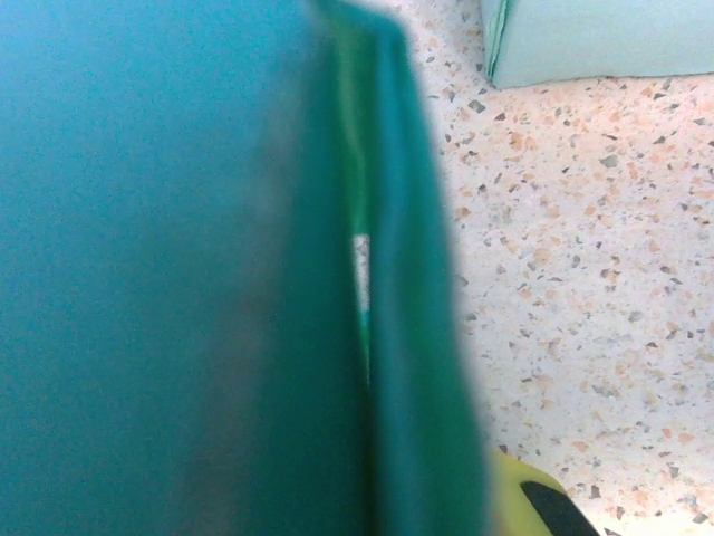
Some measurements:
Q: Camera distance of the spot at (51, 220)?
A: 14.0 centimetres, roughly.
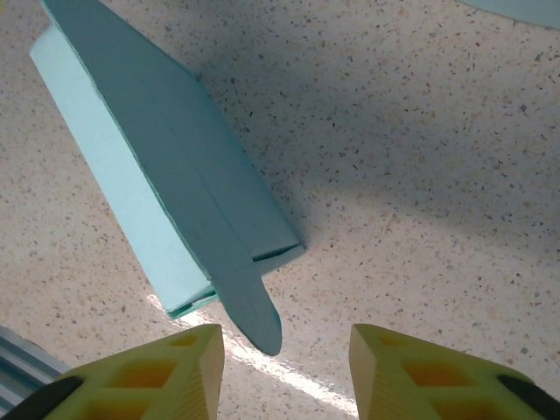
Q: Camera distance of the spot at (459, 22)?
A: 21.5 centimetres, roughly.
